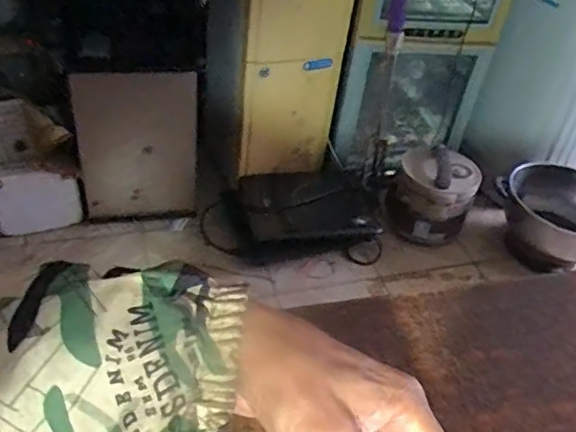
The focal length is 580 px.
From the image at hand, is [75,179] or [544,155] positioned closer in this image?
[75,179]

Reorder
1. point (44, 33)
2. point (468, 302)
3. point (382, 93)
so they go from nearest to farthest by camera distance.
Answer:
point (468, 302), point (44, 33), point (382, 93)

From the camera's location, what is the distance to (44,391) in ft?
0.85

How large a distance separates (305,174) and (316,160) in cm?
5.2

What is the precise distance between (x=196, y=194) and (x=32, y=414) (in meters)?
1.29

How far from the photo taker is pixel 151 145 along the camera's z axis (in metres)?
1.43

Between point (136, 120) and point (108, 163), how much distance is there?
13.5cm

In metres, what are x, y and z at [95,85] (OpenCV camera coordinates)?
(-0.432, -0.293, 1.291)

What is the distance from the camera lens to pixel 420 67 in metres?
1.78

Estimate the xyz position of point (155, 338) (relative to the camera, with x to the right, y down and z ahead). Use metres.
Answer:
(-0.059, 0.055, 0.256)

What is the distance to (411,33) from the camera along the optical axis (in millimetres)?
1414

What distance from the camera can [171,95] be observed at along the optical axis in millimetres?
1411

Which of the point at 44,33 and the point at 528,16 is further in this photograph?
the point at 528,16

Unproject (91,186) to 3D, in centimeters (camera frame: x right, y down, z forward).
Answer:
(-49.8, -7.5, 146.0)

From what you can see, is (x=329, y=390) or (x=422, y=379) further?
(x=422, y=379)

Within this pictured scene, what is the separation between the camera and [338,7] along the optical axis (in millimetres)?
1349

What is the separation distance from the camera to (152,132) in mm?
1422

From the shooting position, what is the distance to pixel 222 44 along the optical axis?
136.7 centimetres

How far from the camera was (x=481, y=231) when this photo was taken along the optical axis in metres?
1.66

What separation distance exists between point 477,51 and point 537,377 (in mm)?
1317

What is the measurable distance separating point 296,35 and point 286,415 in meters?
1.22

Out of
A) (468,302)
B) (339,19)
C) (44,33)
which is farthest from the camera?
(339,19)

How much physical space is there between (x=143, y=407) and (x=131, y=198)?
128.1cm
